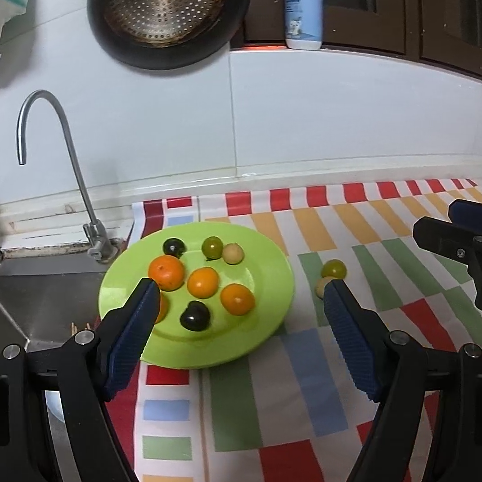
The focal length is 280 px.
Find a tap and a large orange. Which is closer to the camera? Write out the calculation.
Tap: pixel (101, 249), depth ≈ 34.8 cm
Large orange: pixel (166, 269), depth ≈ 28.5 cm
Compare the depths: 28.5 < 34.8
Closer: large orange
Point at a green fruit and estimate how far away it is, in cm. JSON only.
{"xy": [335, 269], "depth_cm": 29.4}
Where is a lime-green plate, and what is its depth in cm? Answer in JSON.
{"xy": [266, 273], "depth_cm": 30.6}
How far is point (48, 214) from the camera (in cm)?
42.0
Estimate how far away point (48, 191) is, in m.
0.414
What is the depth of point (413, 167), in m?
0.474
